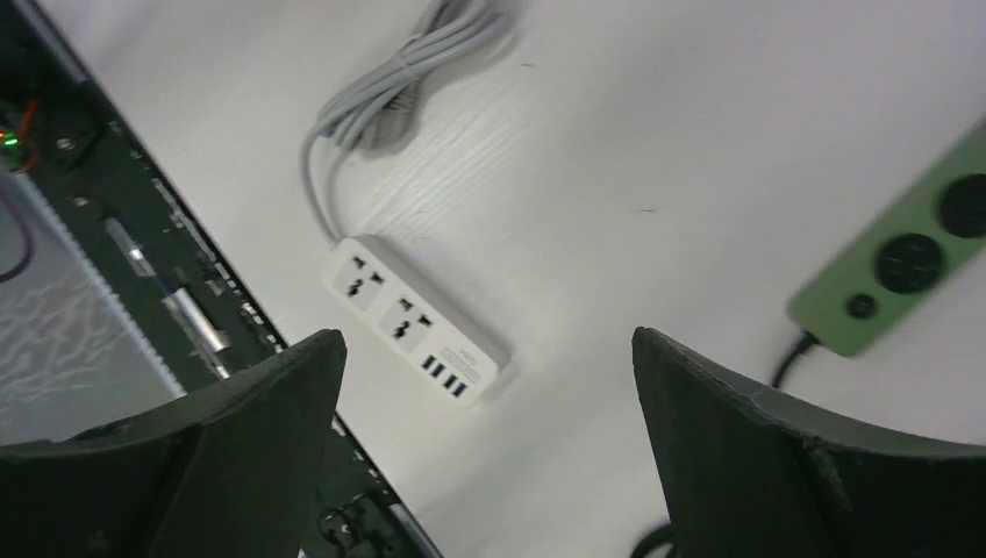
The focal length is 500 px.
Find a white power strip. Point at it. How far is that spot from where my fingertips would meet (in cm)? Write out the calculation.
Where the fingertips would meet: at (485, 337), depth ~ 15.0 cm
White power strip: at (408, 314), depth ~ 38.0 cm
Ahead = object depth - fingertip depth = 38.0 - 15.0 = 23.0 cm
Right of the fingertips ~ -6.0 cm
Down from the fingertips ~ 0.9 cm
Total distance = sqrt(ahead**2 + right**2 + down**2) = sqrt(23.0**2 + (-6.0)**2 + 0.9**2) = 23.8 cm
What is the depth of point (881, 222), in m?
0.310
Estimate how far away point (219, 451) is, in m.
0.082
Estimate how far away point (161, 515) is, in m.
0.068
